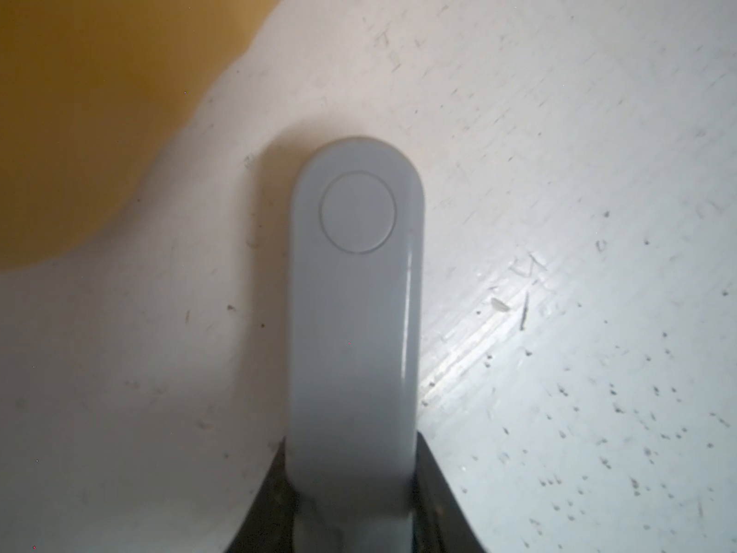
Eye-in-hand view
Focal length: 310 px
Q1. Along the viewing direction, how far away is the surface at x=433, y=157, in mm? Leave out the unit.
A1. 94

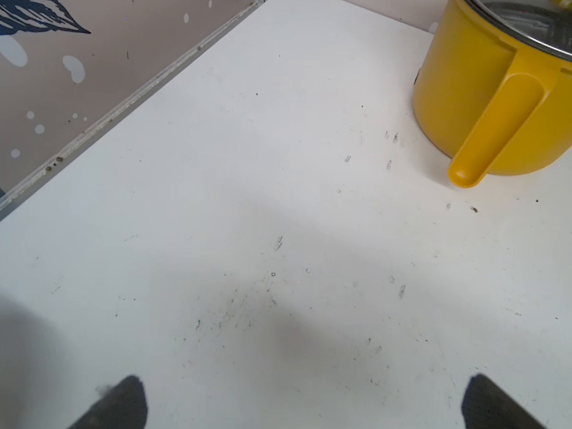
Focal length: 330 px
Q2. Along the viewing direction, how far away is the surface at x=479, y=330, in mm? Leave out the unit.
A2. 228

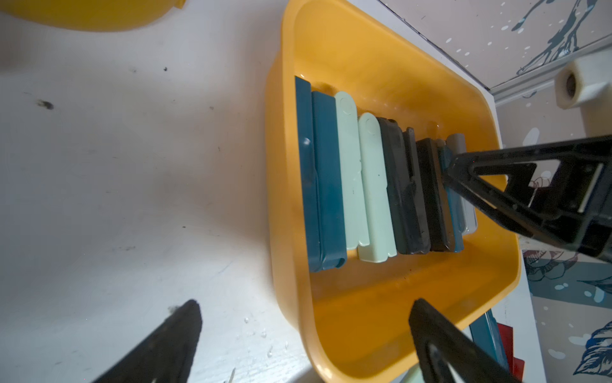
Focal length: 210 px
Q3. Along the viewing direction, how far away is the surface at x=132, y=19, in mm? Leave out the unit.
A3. 136

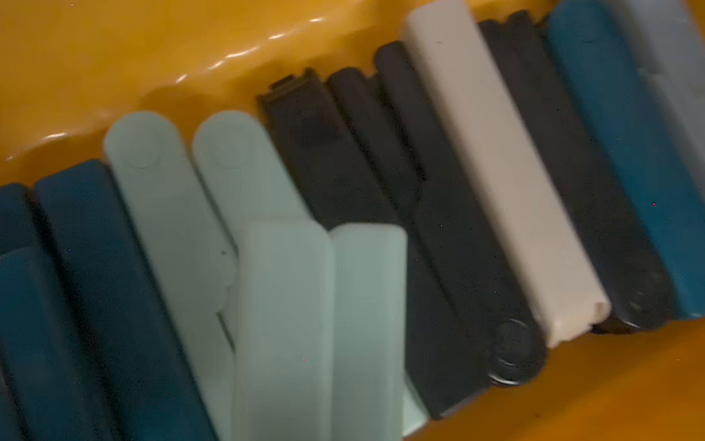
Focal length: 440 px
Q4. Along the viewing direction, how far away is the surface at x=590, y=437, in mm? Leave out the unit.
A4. 194

